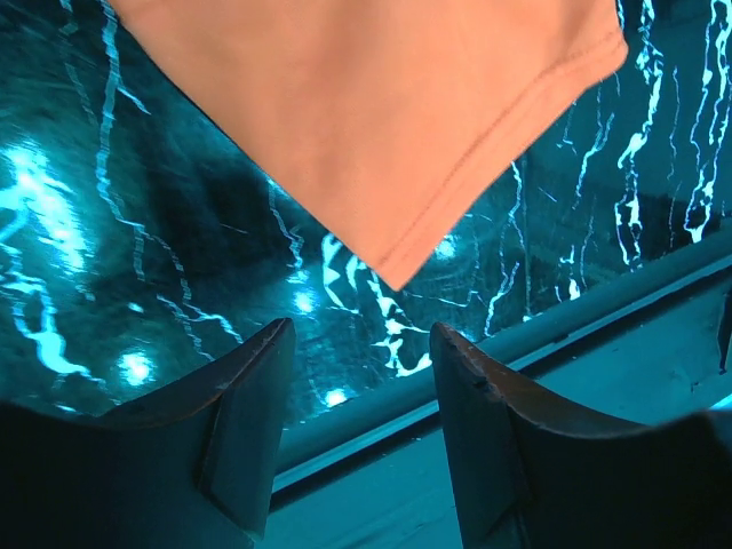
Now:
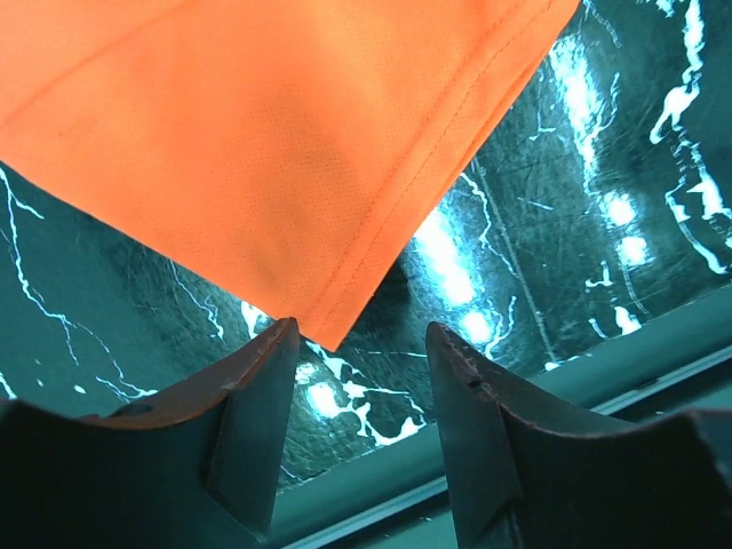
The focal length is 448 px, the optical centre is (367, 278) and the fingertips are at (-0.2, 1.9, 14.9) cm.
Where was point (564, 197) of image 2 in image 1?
[564, 194]
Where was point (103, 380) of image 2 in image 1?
[164, 299]
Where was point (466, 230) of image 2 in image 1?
[502, 205]
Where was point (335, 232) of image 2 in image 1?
[422, 189]
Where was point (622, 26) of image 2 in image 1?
[624, 83]
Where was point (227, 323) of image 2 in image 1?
[306, 254]
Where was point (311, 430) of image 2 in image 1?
[350, 361]
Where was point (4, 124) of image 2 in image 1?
[154, 0]
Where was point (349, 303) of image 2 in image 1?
[418, 252]
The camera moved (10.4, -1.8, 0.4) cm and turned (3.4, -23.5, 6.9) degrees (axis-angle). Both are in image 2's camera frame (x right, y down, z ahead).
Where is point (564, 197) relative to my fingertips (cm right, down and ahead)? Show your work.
Same point in image 1: (564, 194)
Lens distortion: small
Corrected for the turn = (564, 194) rotated by (-3.4, 23.5, -6.9) degrees = (829, 154)
Disparity in x = 829 - 564 = 265 px
Pixels from centre = 829 - 367 = 462 px
Depth = (focal length * move right - pixels from centre * move ahead) / disparity = (448 * 10.4 - 462 * 0.4) / 265 = (4659.2 - 184.8) / 265 = 4474.4 / 265 = 16.9 cm
Right of the camera = (x - centre x) * depth / focal length = (564 - 367) * 16.9 / 448 = 7.4 cm
Down from the camera = (y - centre y) * depth / focal length = (197 - 278) * 16.9 / 448 = -3.1 cm
Offset = (right, down, depth) - fingertips = (7.4, -3.1, 16.9) - (-0.2, 1.9, 14.9) = (7.6, -5.0, 2.0) cm
Would the fingertips close on that exact spot? no
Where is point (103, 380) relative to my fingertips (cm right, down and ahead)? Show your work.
Same point in image 1: (164, 299)
Lens distortion: small
Corrected for the turn = (164, 299) rotated by (-3.4, 23.5, -6.9) degrees = (364, 335)
Disparity in x = 364 - 103 = 261 px
Pixels from centre = 364 - 367 = -3 px
Depth = (focal length * move right - pixels from centre * move ahead) / disparity = (448 * 10.4 - (-3) * 0.4) / 261 = (4659.2 - (-1.2)) / 261 = 4660.4 / 261 = 17.9 cm
Right of the camera ~ -10.7 cm
Down from the camera ~ 4.1 cm
Offset = (right, down, depth) - fingertips = (-10.7, 4.1, 17.9) - (-0.2, 1.9, 14.9) = (-10.5, 2.2, 3.0) cm
Would the fingertips close on that exact spot? no
